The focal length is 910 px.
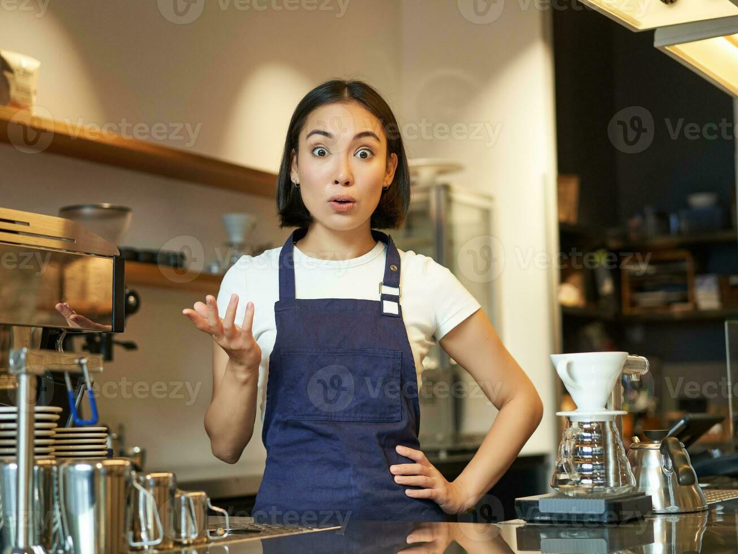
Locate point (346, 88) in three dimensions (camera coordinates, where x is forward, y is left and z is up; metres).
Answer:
(1.64, 0.04, 0.34)

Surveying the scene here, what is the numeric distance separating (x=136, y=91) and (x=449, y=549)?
2.48 meters

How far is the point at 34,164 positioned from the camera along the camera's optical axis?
283cm

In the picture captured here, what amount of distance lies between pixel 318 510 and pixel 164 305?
6.44 feet

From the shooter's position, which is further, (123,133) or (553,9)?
(553,9)

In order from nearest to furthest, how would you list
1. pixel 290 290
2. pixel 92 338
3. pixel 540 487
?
pixel 290 290, pixel 92 338, pixel 540 487

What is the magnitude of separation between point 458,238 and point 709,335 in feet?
8.12

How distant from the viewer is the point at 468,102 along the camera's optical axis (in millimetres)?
4351

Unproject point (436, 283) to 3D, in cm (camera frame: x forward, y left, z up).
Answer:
(164, -12, -1)

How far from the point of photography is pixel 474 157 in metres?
4.33

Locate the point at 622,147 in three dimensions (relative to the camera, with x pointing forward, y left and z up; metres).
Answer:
(6.31, -1.75, 0.89)

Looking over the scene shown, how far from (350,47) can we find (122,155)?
5.42 ft

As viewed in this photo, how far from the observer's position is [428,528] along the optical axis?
1.23 metres

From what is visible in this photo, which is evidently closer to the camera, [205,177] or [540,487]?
[205,177]

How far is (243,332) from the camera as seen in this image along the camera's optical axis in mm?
1319

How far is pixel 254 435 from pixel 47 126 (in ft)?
5.09

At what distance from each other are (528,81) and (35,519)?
11.7 feet

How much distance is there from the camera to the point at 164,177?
10.6 feet

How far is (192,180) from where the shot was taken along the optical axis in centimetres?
331

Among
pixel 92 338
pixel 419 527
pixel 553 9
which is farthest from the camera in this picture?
pixel 553 9

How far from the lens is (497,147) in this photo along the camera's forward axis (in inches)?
167

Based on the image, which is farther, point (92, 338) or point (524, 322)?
point (524, 322)

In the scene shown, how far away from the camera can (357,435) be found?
4.81 ft
